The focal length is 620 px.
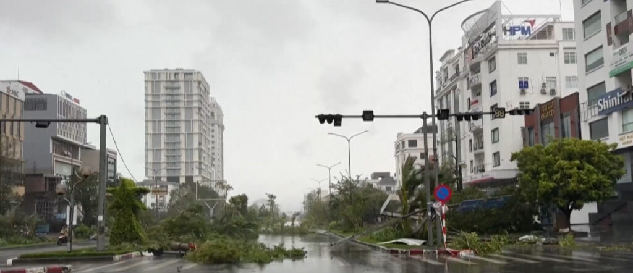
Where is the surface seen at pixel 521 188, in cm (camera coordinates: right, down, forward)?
(1170, 298, 3512)

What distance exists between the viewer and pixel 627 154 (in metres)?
40.8

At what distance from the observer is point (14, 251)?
125 ft

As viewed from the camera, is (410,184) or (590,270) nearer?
(590,270)

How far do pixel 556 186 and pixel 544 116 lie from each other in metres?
21.3

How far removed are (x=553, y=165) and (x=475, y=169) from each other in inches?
1524

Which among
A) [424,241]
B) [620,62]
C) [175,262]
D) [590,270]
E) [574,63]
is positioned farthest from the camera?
[574,63]

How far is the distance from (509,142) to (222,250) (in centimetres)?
4731

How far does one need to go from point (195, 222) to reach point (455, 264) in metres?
20.4

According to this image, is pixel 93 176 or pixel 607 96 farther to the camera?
pixel 93 176

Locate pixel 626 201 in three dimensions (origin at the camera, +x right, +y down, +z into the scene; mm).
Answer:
(21951, 4618, 43562)

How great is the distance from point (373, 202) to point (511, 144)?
722 inches

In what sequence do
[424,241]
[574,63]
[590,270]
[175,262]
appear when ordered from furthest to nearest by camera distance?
[574,63] > [424,241] > [175,262] > [590,270]

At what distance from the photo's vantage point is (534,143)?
2210 inches

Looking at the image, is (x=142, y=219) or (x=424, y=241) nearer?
(x=424, y=241)

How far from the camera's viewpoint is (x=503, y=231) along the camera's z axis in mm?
33938

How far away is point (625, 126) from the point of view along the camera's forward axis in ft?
130

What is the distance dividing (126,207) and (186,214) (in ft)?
21.4

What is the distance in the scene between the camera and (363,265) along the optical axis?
62.2 ft

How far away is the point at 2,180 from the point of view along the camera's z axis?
58875 mm

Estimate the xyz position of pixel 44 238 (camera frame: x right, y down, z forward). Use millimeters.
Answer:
(-23057, 8610, 52094)

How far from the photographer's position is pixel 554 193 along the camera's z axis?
1334 inches

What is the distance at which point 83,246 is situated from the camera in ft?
127
